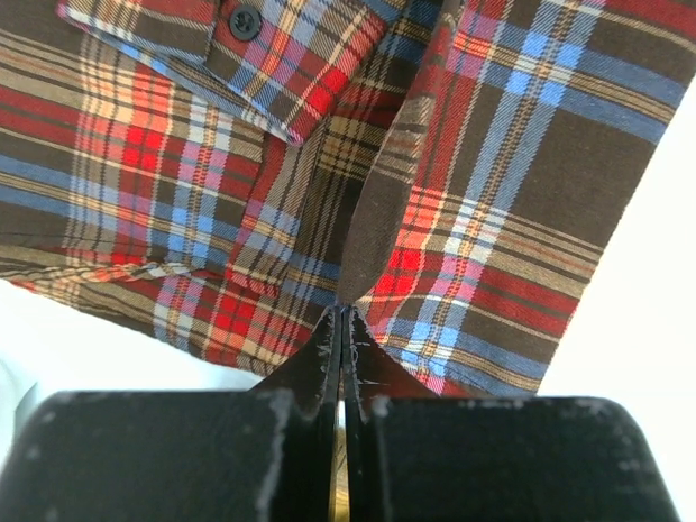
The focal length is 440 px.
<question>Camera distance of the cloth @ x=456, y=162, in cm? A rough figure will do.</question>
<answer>17 cm.</answer>
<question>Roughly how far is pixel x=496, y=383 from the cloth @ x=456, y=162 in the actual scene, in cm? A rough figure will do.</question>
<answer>9 cm.</answer>
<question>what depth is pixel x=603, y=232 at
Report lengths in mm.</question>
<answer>169 mm.</answer>
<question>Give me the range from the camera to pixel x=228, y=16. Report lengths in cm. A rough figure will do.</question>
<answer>16 cm.</answer>
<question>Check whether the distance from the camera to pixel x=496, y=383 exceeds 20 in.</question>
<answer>Nope.</answer>
